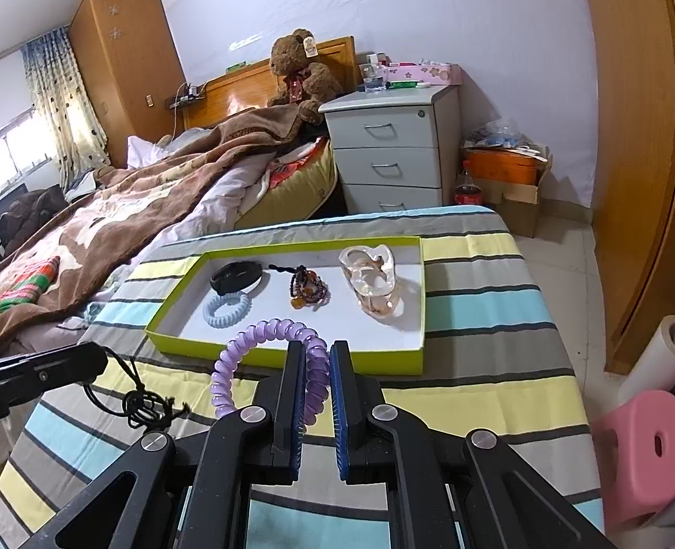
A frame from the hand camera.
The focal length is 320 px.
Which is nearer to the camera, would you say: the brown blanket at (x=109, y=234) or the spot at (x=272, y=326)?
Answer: The spot at (x=272, y=326) is nearer the lens.
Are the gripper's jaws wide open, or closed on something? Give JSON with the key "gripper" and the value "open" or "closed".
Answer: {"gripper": "closed"}
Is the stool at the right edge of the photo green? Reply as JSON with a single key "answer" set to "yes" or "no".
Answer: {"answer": "no"}
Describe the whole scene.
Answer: A black gripper holds a purple coiled band over a table with a striped cloth, where a shallow tray contains a few bands and other small items. Behind the table is a bedroom with an unmade bed, a teddy bear and a grey set of drawers. Wooden furniture stands on both sides of the room, and a pink stool is at the right.
